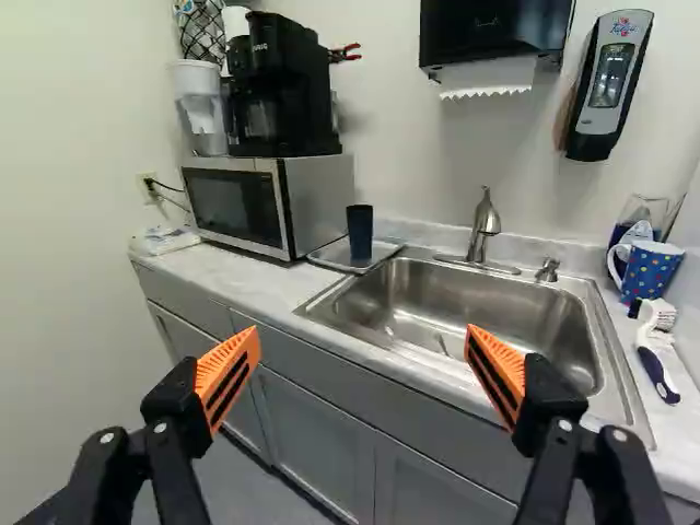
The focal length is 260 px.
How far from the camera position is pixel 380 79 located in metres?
0.86

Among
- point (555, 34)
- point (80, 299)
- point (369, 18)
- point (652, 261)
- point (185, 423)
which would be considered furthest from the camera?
point (80, 299)

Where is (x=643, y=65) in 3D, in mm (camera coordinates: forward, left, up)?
(555, -653, 493)

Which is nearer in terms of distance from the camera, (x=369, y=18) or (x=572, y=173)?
(x=572, y=173)

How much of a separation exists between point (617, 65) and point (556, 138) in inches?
7.39

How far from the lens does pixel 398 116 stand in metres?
0.88

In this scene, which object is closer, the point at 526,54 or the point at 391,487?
the point at 526,54

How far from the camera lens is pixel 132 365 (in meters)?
1.09

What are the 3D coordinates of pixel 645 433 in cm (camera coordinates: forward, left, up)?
(33.9, -38.9, -21.2)

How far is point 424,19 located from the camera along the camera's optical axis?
0.57 meters

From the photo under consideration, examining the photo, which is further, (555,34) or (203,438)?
(555,34)

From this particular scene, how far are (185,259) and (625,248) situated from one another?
4.224 feet

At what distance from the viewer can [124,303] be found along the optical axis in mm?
1003

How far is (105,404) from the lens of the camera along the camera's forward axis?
1.03 metres

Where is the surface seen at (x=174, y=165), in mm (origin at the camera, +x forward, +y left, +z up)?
(1018, 737, 445)

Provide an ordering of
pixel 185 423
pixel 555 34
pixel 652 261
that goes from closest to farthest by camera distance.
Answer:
pixel 185 423 < pixel 555 34 < pixel 652 261

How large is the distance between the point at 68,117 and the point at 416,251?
1.17 metres

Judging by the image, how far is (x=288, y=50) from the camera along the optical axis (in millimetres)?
663

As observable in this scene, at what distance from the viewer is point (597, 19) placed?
1.709 ft

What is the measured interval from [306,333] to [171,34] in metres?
1.19

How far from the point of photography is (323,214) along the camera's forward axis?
885mm

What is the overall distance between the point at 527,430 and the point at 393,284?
31.58 inches

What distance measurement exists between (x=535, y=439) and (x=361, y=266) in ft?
2.34
